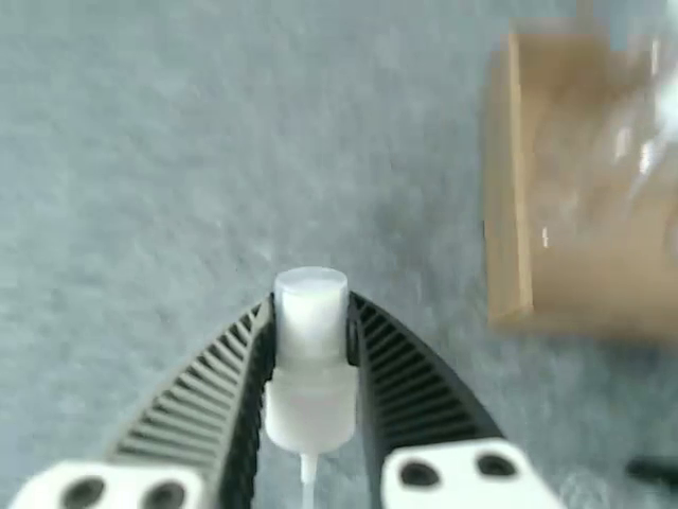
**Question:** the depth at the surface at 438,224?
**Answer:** Roughly 32.6 cm.

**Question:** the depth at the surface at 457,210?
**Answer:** Roughly 32.9 cm.

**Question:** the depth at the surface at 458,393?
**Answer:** Roughly 9.2 cm.

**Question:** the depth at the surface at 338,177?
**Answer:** Roughly 34.4 cm.

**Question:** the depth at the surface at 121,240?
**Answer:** Roughly 32.3 cm.

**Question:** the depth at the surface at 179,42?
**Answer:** Roughly 39.0 cm.

